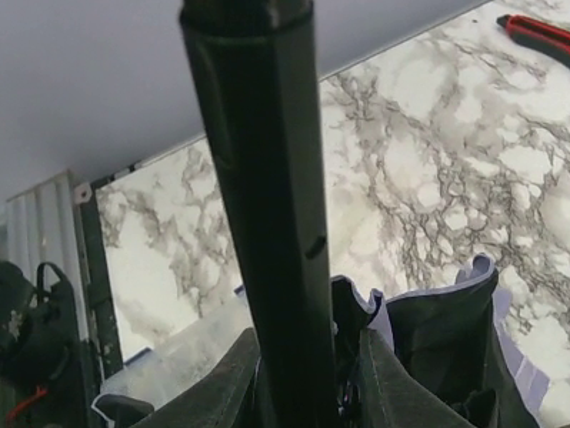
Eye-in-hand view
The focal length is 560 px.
Does the camera see the shaft at (259, 209) at a greater distance than the spot at pixel (109, 193)? Answer: Nope
I want to know how far the spot at pixel (350, 248) is from the camera. Use centimetres. Answer: 55.9
How much extra distance from the camera does the spot at pixel (506, 141) have compared with the spot at pixel (410, 391), in centimetres? Answer: 48.5
How much distance separates the camera from the spot at pixel (203, 233), in centimetres? Answer: 64.1
How far from the camera would you say the spot at pixel (543, 170) is, in centimetres? Answer: 54.0
